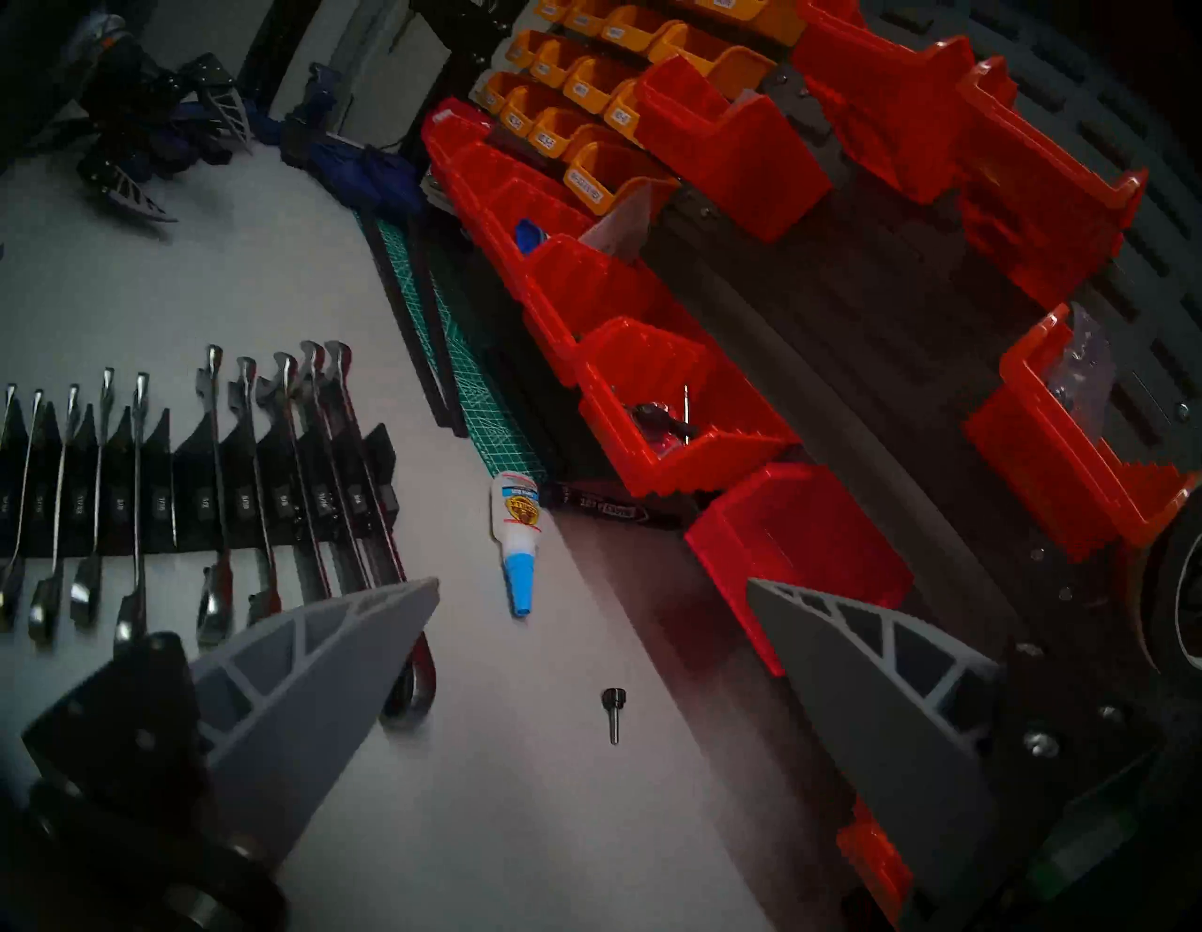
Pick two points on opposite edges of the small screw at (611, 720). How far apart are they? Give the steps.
True span ~ 3.2 cm
Endpoints: (610, 742), (614, 687)
Apparent span = sqrt((614 - 610)**2 + (742 - 687)**2) = 55 px
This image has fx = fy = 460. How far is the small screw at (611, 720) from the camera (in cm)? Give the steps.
Distance from the camera = focal length * true span / apparent span = 460 * 3.2 / 55 = 26.8 cm
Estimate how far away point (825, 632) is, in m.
0.079
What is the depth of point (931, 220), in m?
0.313
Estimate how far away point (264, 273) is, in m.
0.341
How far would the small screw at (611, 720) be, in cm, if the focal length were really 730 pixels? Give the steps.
Distance from the camera = focal length * true span / apparent span = 730 * 3.2 / 55 = 42.5 cm
